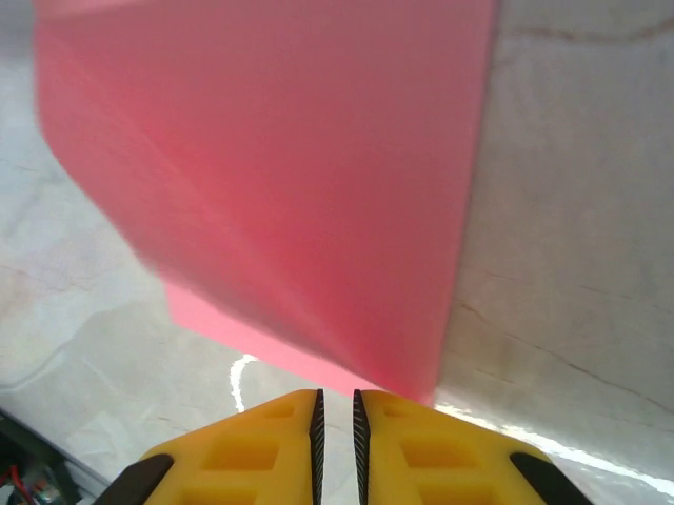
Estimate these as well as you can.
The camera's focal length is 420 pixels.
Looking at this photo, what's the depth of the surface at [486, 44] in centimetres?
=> 7
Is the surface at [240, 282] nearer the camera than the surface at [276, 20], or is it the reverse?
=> surface at [276, 20]
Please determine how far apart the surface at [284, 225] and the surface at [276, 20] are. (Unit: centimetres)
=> 5
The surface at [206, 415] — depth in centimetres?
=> 16
